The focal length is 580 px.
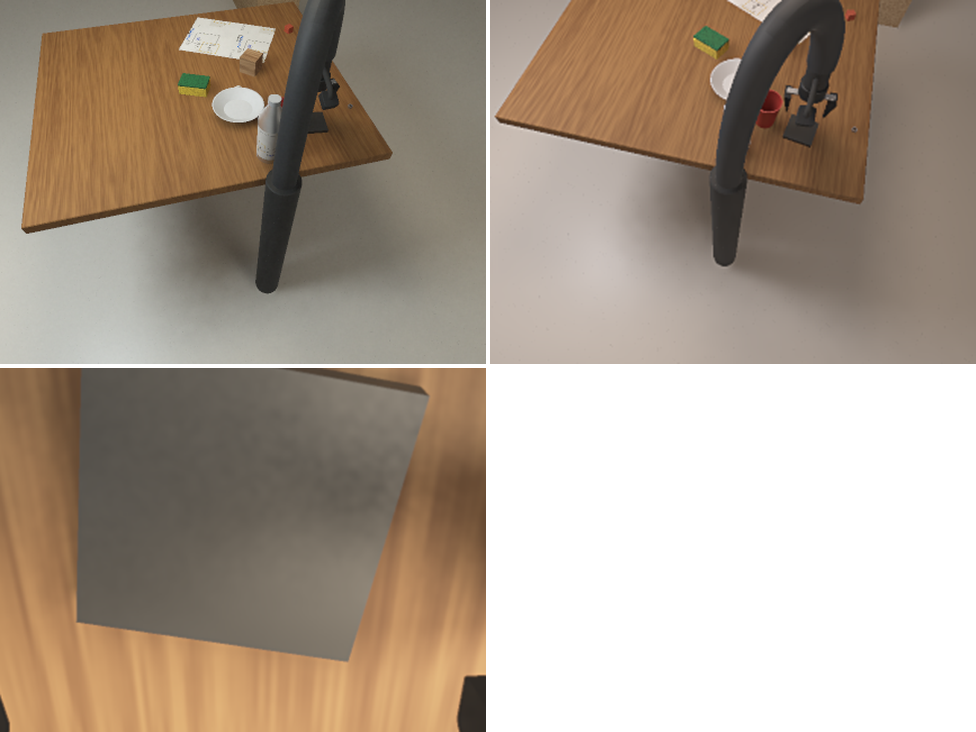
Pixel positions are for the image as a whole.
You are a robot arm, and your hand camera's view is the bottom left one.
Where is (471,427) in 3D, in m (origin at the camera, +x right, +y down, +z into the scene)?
(0.055, -0.029, 0.138)

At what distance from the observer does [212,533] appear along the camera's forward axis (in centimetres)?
14.5

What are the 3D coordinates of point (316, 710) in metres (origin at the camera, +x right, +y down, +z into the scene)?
(0.023, 0.051, 0.183)

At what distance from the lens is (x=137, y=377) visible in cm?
12.7

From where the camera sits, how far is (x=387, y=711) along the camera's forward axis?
0.597ft

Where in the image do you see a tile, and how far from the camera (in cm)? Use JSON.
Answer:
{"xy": [234, 492], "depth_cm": 13.9}

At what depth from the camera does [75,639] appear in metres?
0.174

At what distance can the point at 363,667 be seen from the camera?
174 millimetres

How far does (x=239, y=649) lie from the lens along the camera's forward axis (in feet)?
0.568

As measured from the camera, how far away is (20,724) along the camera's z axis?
192 mm

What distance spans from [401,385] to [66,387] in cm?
7.8

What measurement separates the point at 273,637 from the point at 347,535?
0.119 feet

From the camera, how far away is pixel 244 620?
0.157 m
